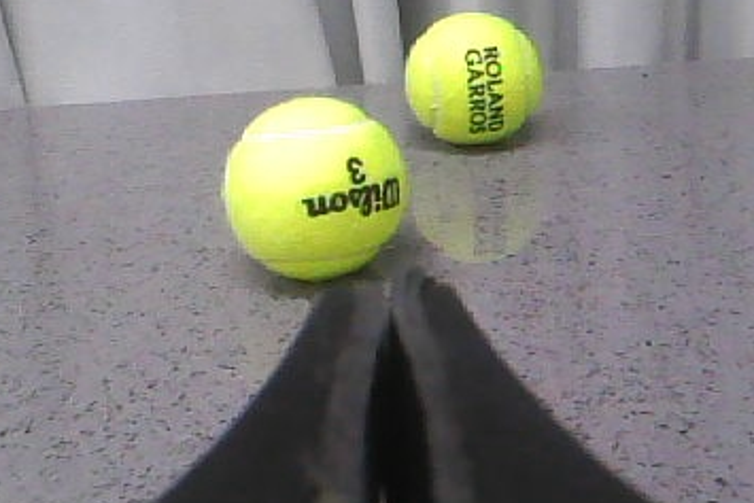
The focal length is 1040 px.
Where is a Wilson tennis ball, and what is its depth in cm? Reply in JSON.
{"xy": [313, 181], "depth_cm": 36.0}
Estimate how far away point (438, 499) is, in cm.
7.7
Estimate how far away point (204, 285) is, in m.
0.40
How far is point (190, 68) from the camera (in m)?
0.67
